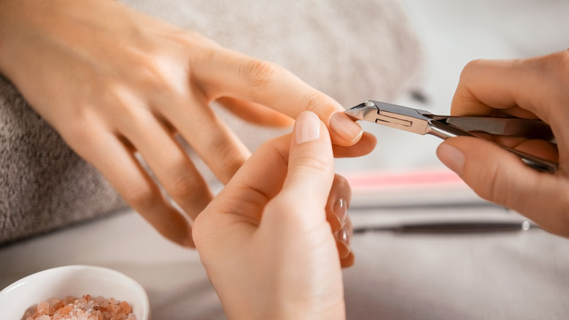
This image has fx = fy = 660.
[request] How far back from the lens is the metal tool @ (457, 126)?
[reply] 27.8 cm
